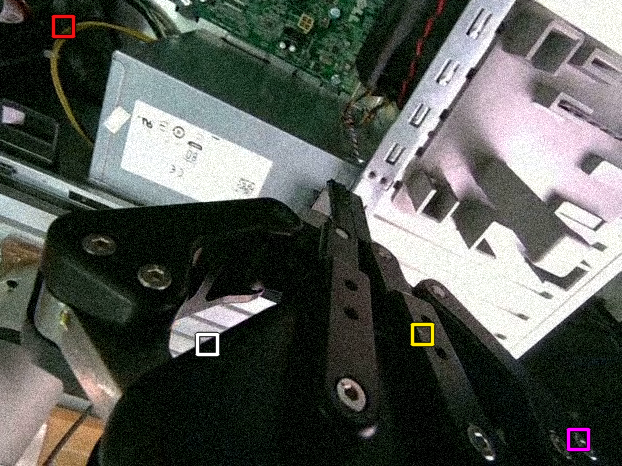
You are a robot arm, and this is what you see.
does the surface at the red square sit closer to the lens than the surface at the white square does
no

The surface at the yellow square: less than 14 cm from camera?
yes

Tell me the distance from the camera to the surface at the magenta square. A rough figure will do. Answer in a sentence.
I'd say 8 cm.

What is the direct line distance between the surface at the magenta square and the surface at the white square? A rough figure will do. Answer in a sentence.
It's about 8 cm.

